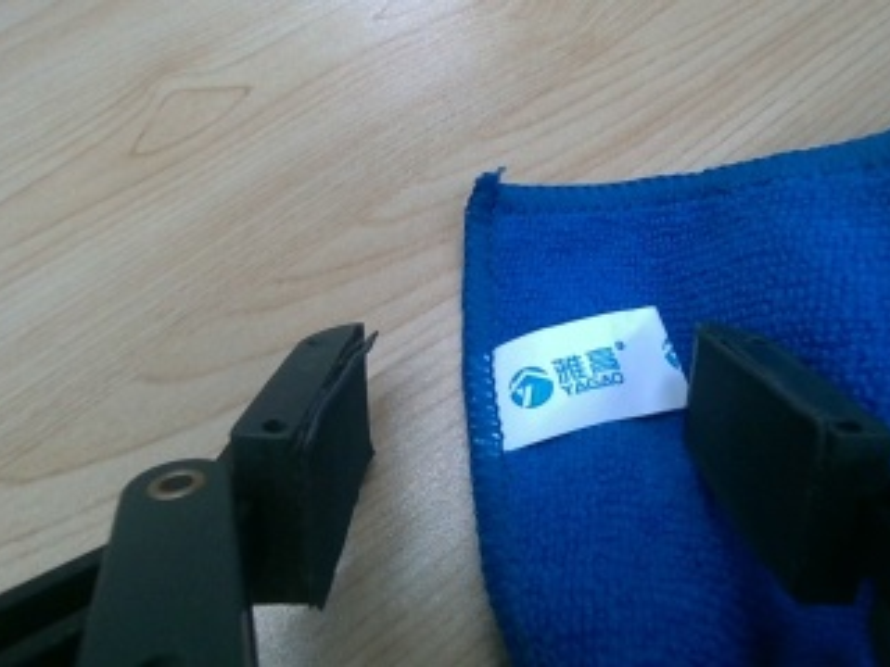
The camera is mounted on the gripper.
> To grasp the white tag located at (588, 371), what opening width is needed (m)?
0.017 metres
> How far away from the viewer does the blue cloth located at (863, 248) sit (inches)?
4.4 inches
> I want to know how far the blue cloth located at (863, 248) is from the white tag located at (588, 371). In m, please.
0.061 metres
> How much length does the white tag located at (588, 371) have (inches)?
1.2 inches
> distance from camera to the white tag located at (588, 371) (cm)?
9.9 centimetres
